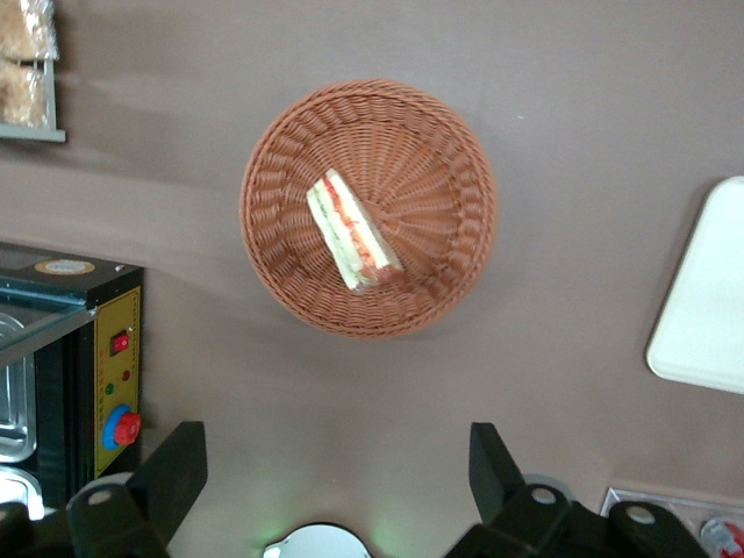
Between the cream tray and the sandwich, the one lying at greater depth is the cream tray.
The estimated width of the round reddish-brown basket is 0.292 meters.
